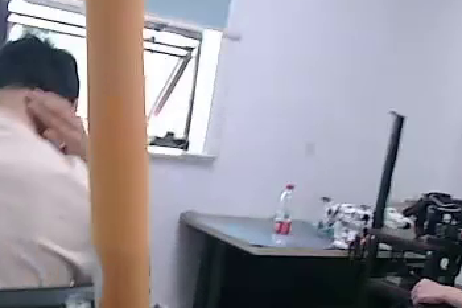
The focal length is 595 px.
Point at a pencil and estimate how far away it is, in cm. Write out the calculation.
Pixel: (115, 110)
Opposite edges: (89, 202), (148, 201)
Size in pixels = sqrt((148 - 89)^2 + (202 - 201)^2) = 59 px
Real size: about 1.1 cm
Depth = focal length * real size / size in pixels = 595 * 1.1 / 59 = 11.1 cm
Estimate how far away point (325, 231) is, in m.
2.908
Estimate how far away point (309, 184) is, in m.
2.973
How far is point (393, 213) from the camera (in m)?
2.736
